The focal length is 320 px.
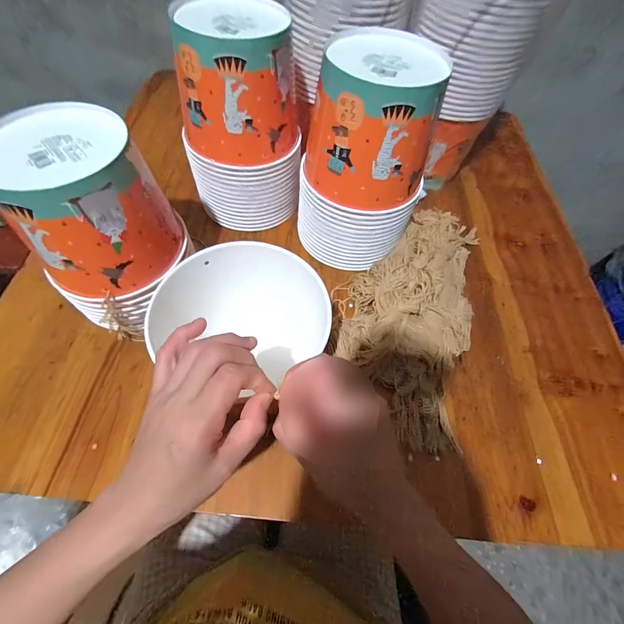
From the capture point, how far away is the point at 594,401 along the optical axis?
1.336 feet

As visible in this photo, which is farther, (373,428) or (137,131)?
(137,131)

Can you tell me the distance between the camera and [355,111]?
320 millimetres

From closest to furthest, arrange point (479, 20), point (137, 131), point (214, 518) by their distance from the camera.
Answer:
point (479, 20) → point (214, 518) → point (137, 131)

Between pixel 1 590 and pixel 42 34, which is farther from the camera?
pixel 42 34

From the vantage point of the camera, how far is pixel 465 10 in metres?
0.395

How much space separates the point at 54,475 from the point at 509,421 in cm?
51.1

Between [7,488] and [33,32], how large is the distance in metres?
0.951

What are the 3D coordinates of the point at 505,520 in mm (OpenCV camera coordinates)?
(201, 216, 337)

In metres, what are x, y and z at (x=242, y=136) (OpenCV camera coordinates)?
(-0.086, -0.216, 0.400)

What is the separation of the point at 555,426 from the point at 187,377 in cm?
42.5

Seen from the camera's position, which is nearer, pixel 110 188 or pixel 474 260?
pixel 110 188

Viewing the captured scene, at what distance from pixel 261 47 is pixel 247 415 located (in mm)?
366

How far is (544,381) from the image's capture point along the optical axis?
0.417m

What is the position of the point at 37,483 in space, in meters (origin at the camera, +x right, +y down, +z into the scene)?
(-0.284, 0.177, 0.335)

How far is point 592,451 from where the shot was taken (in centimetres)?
37.8

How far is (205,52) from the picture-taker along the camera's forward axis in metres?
0.332

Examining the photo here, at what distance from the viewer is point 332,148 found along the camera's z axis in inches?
14.23

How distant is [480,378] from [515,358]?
6.1 cm

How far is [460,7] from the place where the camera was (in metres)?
0.396

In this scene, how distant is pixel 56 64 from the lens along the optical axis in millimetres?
777

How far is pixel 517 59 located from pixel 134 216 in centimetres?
51.3

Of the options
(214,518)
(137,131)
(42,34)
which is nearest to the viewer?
(214,518)
